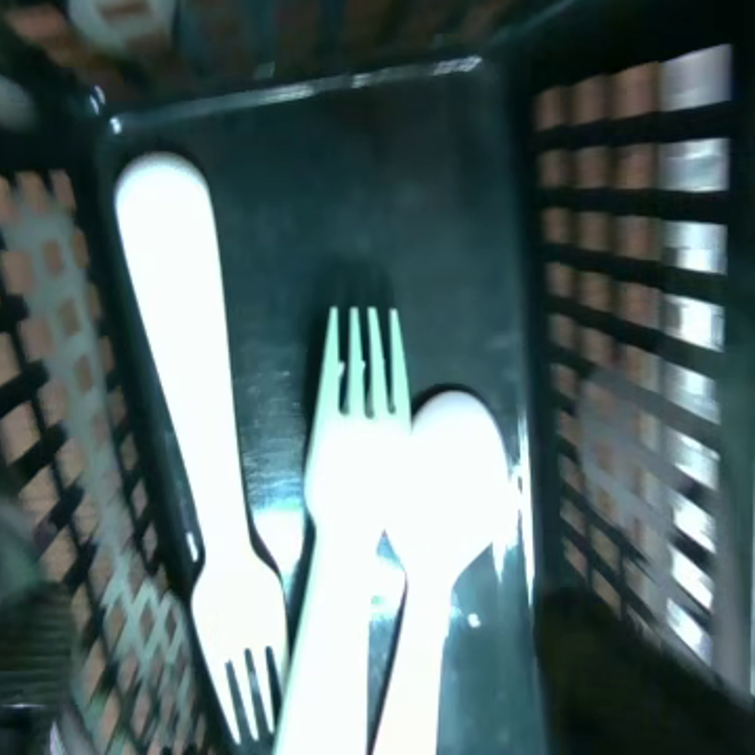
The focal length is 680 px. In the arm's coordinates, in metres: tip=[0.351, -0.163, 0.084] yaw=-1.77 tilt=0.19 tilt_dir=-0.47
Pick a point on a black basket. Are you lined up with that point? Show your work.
Black basket: pixel (535, 156)
Going straight down, the gripper lands at: (276, 416)
Error right in the image ~ 0.059 m
Error up in the image ~ 0.067 m
Image right, in the arm's axes = (cos(yaw), sin(yaw)) = (cos(-1.77), sin(-1.77)) = (-0.198, -0.980)
Image up, in the arm's axes = (-sin(yaw), cos(yaw)) = (0.980, -0.198)
Move = error right * image right + error up * image up = 0.059 * (-0.198, -0.980) + 0.067 * (0.980, -0.198) = (0.054, -0.071) m
New position = tip + move = (0.351, -0.163) + (0.054, -0.071) = (0.405, -0.234) m
Length of the move = sqrt(0.054**2 + (-0.071)**2) = 0.089 m
Lined up (within 0.02 m)? 0.089 >= 0.02, so no
